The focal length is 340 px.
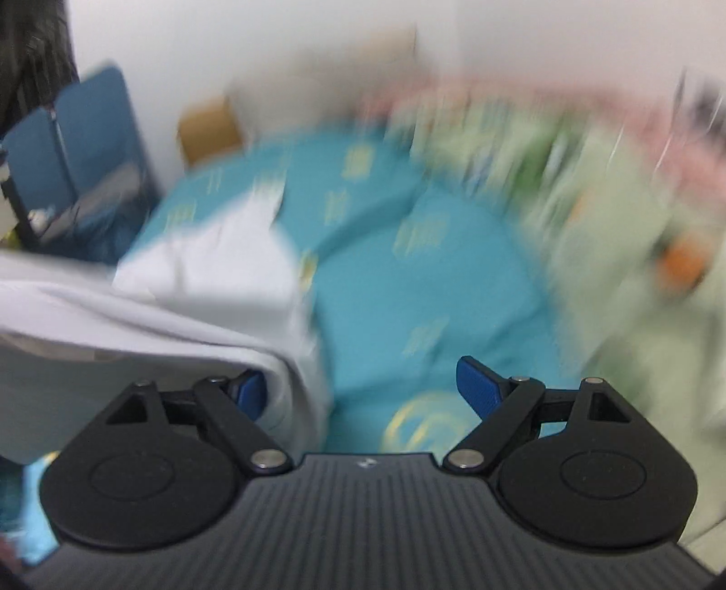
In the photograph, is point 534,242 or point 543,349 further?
point 534,242

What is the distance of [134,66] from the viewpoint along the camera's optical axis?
86.2cm

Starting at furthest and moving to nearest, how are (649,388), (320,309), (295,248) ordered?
(295,248) > (320,309) > (649,388)

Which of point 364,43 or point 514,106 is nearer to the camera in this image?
point 514,106

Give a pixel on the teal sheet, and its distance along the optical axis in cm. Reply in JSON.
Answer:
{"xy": [408, 295], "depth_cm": 38.8}

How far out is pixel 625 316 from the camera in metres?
0.205

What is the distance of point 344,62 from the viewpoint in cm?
93.3

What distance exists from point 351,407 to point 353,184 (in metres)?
0.469

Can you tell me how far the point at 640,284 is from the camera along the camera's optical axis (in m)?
0.197

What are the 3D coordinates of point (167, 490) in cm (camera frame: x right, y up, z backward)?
(-3.4, -3.6, -4.2)

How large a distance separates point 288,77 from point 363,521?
3.716ft

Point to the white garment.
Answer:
[181,295]

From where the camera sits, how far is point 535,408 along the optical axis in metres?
0.078

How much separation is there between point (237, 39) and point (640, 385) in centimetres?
137.8

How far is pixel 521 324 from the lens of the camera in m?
0.320

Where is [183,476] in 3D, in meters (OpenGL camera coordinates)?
(-0.033, -0.035, -0.046)

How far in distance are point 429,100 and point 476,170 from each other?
267 millimetres

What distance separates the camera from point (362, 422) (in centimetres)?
24.8

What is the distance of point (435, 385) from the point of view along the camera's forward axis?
27.0 cm
